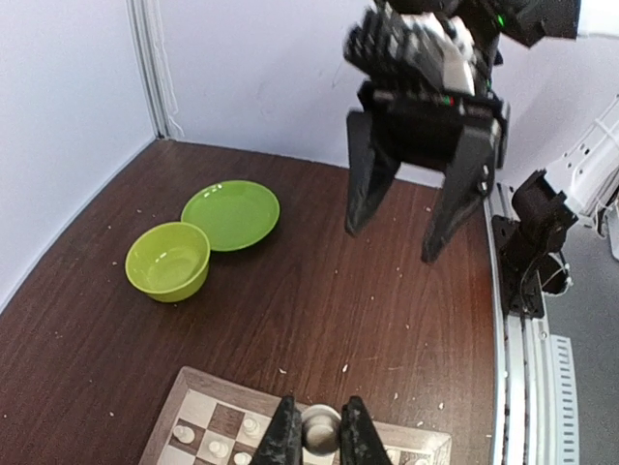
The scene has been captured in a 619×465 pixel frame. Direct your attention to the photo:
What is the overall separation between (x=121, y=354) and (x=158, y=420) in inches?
4.42

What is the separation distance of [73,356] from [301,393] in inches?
11.59

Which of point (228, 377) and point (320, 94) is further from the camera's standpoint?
point (320, 94)

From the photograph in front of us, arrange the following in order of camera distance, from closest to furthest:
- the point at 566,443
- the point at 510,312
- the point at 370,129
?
1. the point at 370,129
2. the point at 566,443
3. the point at 510,312

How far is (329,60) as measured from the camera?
517 mm

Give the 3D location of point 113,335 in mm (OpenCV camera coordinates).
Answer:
(-259, 118, 345)

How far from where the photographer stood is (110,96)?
523 mm

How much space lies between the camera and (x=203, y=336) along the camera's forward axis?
1.177 feet

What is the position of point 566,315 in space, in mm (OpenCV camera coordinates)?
(370, 109, 383)

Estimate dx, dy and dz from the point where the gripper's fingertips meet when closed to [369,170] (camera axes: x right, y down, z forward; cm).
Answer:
(3.1, -9.9, 10.9)

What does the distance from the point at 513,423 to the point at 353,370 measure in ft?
0.666

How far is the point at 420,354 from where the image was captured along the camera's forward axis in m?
0.354

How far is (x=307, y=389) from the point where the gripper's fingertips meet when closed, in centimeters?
25.4

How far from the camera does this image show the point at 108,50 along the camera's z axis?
474mm

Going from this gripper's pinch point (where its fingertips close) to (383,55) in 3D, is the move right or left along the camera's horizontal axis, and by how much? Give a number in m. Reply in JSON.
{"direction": "right", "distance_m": 0.026}

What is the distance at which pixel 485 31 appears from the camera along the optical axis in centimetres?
18.2

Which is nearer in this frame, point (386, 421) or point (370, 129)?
point (370, 129)

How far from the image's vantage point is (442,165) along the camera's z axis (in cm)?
21.4

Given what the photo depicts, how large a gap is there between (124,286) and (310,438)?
0.414 metres

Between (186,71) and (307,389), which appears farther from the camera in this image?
(186,71)

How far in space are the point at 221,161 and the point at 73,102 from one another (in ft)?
1.039

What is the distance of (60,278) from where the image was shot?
39.4 centimetres

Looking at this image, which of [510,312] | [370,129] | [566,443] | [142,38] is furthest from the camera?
[142,38]

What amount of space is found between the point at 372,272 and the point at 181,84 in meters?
0.576

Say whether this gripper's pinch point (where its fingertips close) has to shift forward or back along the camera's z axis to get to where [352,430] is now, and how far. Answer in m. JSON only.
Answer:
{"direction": "back", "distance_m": 0.022}

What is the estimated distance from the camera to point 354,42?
0.394 feet

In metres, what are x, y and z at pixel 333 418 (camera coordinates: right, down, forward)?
(0.004, 0.051, 0.086)
